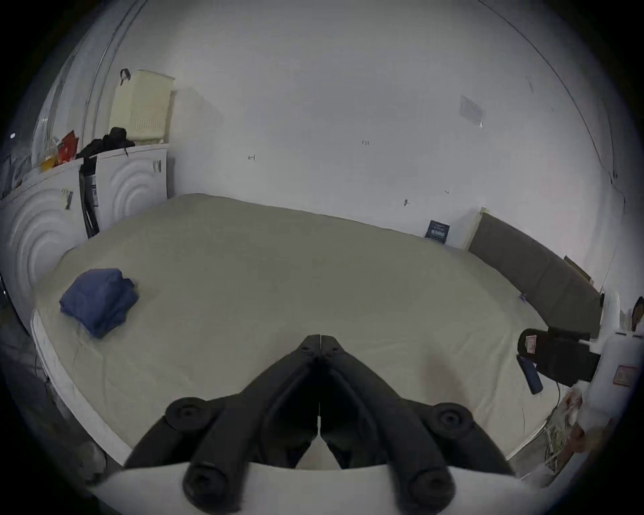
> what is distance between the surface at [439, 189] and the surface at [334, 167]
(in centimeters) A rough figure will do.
The distance from the surface at [439, 189] to the surface at [334, 167] is 70 cm.
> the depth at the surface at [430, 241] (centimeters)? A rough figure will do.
The surface at [430, 241] is at a depth of 107 cm.
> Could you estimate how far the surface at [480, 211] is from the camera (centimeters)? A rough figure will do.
The surface at [480, 211] appears at a camera distance of 103 cm.
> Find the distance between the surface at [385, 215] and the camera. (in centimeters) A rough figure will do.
The surface at [385, 215] has a depth from the camera of 114 cm.
